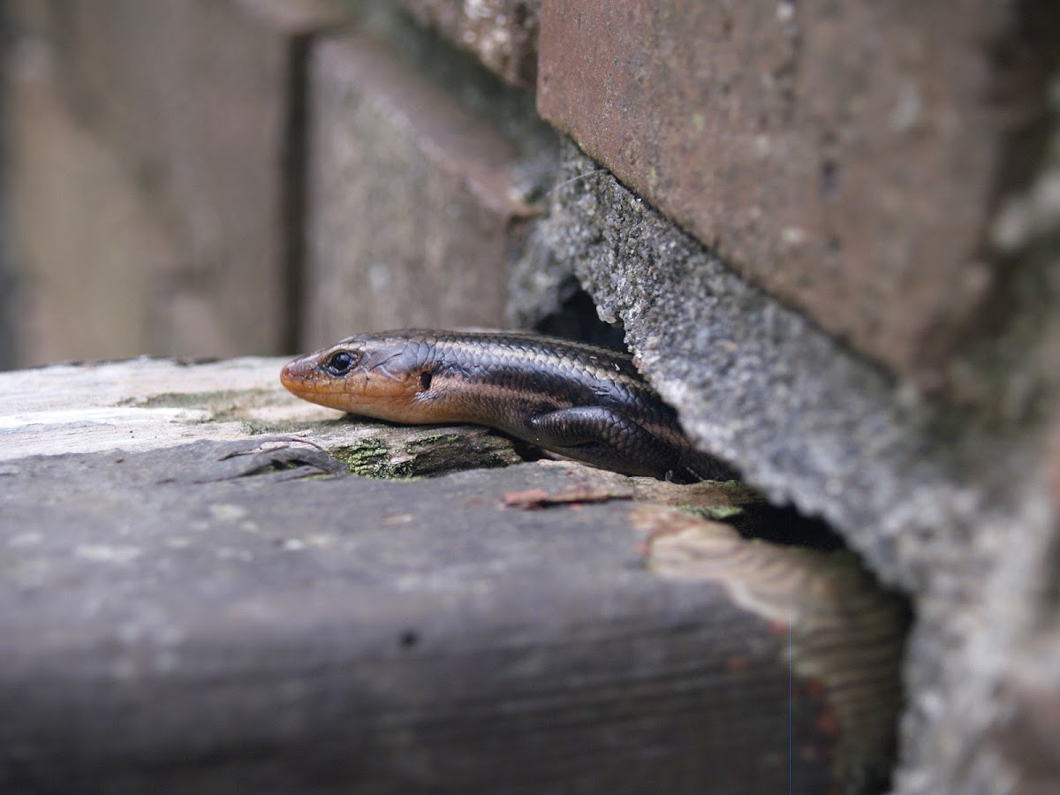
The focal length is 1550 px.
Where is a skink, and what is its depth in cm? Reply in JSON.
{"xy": [509, 393], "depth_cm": 21.8}
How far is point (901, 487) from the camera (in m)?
0.156
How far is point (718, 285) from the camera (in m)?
0.178
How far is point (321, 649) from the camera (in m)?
0.155
